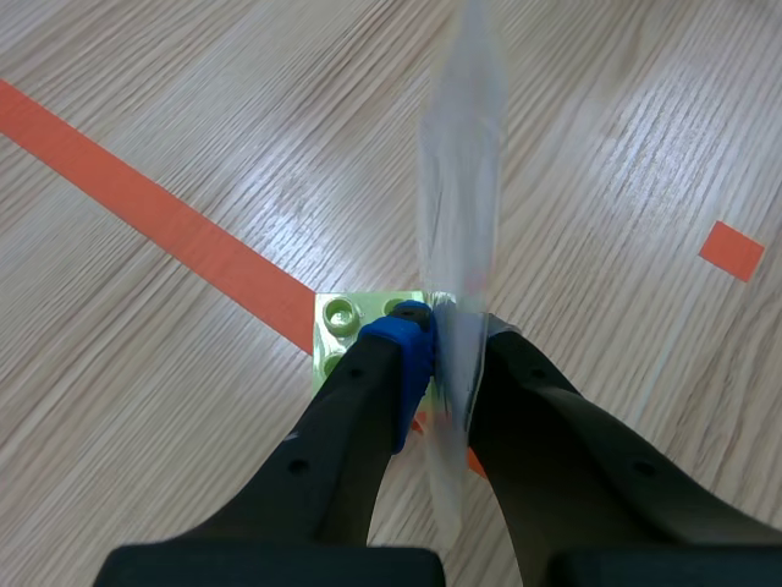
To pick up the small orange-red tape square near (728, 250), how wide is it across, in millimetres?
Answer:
20 millimetres.
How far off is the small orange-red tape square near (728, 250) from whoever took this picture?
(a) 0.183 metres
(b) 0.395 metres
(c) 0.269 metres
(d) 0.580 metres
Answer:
a
